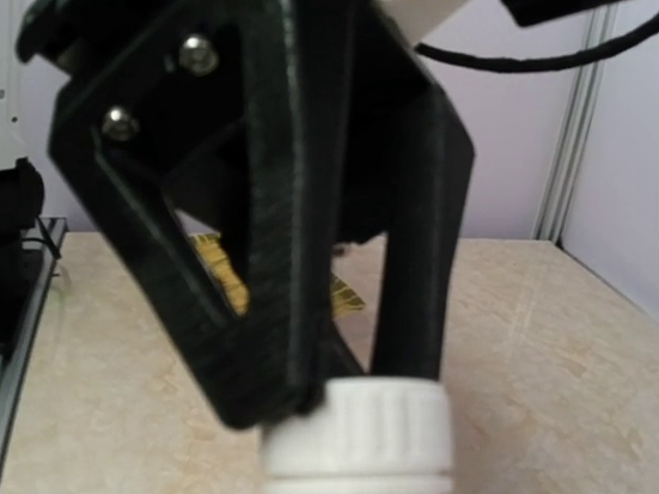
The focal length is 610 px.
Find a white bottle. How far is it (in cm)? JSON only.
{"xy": [358, 469], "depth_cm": 7.8}
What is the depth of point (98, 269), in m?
0.644
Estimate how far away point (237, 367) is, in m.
0.083
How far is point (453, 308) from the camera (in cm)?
68.1
